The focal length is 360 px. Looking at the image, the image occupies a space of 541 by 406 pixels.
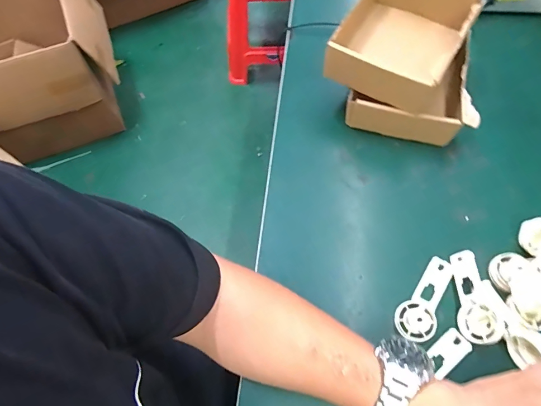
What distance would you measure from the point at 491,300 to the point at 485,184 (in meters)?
0.150

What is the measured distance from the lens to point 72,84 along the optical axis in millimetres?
1100

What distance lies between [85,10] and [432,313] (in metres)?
1.570

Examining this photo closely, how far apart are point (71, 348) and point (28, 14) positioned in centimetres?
158.5

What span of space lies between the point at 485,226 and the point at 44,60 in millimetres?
1133

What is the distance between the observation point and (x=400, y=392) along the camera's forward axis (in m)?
0.288

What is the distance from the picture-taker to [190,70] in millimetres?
1559

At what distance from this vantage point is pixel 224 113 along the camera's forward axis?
4.608ft

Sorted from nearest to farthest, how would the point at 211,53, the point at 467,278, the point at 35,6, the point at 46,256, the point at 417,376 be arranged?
the point at 46,256 < the point at 417,376 < the point at 467,278 < the point at 35,6 < the point at 211,53

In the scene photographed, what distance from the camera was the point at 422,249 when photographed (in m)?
0.436

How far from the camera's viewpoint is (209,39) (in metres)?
1.639

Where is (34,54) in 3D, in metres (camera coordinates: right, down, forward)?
(-0.640, -0.403, 0.986)

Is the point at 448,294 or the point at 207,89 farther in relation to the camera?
the point at 207,89

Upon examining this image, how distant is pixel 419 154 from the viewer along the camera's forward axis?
0.473 metres

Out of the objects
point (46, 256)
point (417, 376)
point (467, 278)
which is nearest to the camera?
point (46, 256)

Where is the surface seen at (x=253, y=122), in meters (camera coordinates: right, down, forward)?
(-0.064, -0.305, 1.368)

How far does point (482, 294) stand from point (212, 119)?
1.192 metres

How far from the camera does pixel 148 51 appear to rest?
1.611 metres

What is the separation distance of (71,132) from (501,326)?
1362 mm

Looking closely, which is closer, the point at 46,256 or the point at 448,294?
the point at 46,256

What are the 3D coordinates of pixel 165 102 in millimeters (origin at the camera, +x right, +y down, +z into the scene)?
(-424, -408, 1466)

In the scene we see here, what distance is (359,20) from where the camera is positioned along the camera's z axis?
0.497 meters

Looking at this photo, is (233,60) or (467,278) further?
(233,60)
